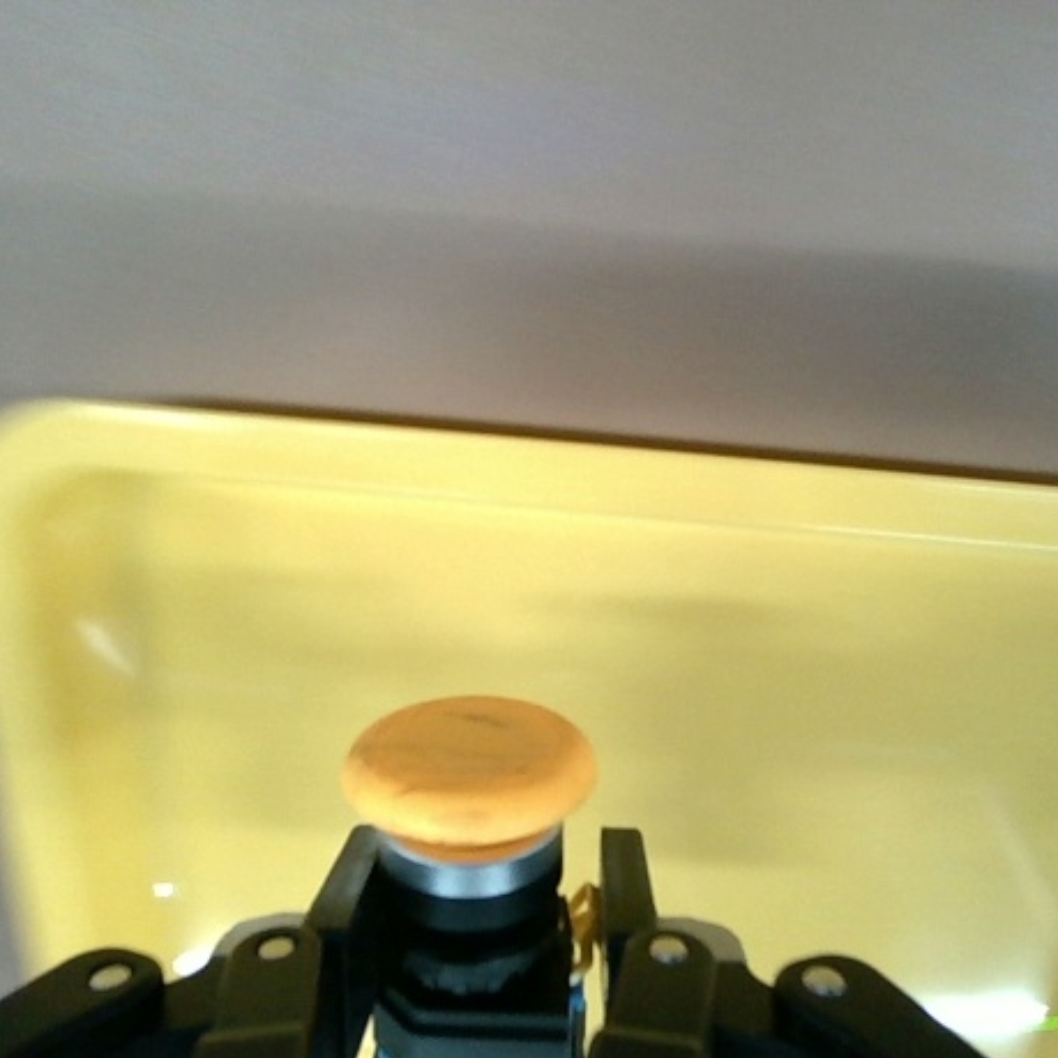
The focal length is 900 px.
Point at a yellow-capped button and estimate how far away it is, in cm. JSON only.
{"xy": [469, 768], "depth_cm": 12.8}
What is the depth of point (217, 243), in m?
0.19
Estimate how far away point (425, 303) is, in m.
0.20
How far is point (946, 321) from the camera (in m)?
0.19
